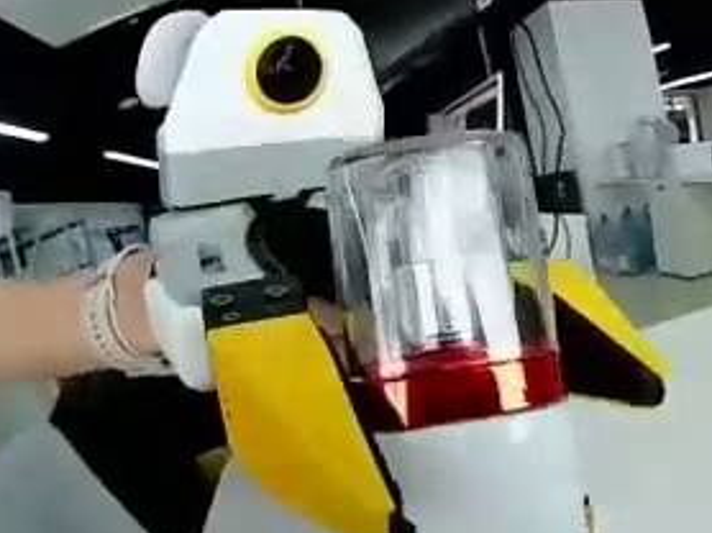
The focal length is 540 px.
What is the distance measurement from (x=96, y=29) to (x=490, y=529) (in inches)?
138.86

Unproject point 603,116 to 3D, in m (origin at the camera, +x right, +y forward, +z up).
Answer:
(1.886, 3.894, 1.254)

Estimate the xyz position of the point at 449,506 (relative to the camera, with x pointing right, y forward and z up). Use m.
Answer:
(0.014, 0.079, -0.038)

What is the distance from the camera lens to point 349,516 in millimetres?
79

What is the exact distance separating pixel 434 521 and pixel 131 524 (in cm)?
40.5

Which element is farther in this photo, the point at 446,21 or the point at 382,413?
the point at 446,21

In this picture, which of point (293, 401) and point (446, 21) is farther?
point (446, 21)

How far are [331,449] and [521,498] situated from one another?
0.032 m

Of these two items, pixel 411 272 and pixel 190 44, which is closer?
pixel 411 272

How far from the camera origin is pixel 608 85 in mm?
3887

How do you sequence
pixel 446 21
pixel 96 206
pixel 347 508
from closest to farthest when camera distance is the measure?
pixel 347 508 → pixel 446 21 → pixel 96 206

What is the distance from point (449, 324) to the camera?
84mm

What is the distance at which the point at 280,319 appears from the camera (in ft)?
0.338

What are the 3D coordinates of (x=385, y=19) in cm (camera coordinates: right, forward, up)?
(2.6, 80.7, 39.5)

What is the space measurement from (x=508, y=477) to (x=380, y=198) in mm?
50

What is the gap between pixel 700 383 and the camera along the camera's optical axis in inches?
18.03

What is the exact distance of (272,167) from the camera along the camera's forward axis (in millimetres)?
174

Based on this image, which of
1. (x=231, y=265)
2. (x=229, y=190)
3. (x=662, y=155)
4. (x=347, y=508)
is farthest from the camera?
(x=662, y=155)

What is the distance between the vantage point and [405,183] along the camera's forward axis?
0.294 ft

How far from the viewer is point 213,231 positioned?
6.39 inches

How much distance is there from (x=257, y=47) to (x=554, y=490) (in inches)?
5.91

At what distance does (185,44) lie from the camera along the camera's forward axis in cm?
17.8

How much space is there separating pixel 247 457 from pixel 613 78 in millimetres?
4582
